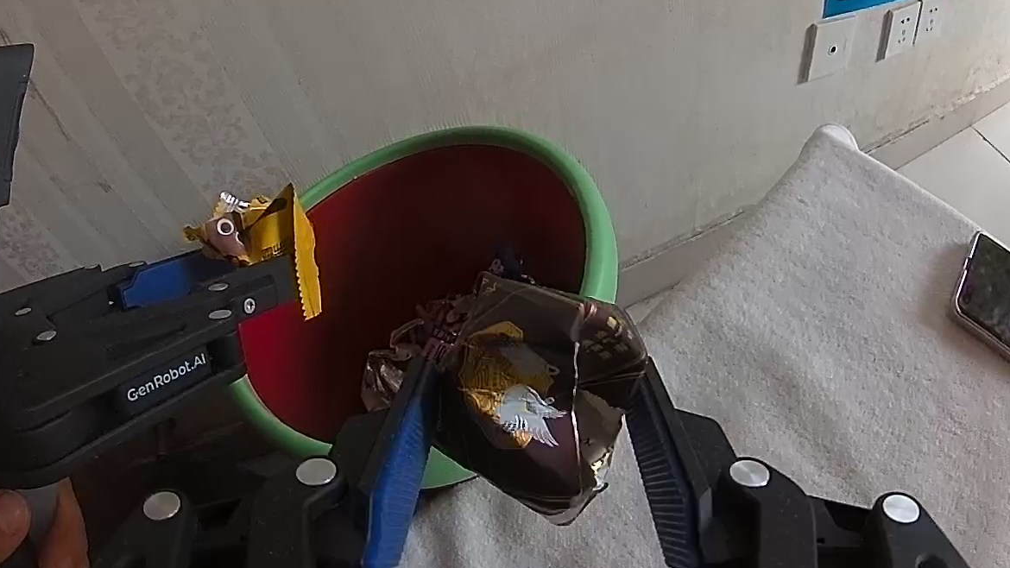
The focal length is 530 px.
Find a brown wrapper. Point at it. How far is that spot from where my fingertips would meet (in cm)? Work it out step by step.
Where the fingertips would meet: at (533, 389), depth ≈ 12.9 cm
Brown wrapper: at (545, 368), depth ≈ 10.8 cm
Forward = object depth - fingertip depth = 10.8 - 12.9 = -2.1 cm
Right of the fingertips ≈ 0.2 cm
Down from the fingertips ≈ -1.0 cm
Distance = √(forward² + right² + down²) = √((-2.1)² + 0.2² + (-1.0)²) = 2.3 cm
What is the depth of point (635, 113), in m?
0.546
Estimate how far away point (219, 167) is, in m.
0.410
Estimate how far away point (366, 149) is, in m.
0.459
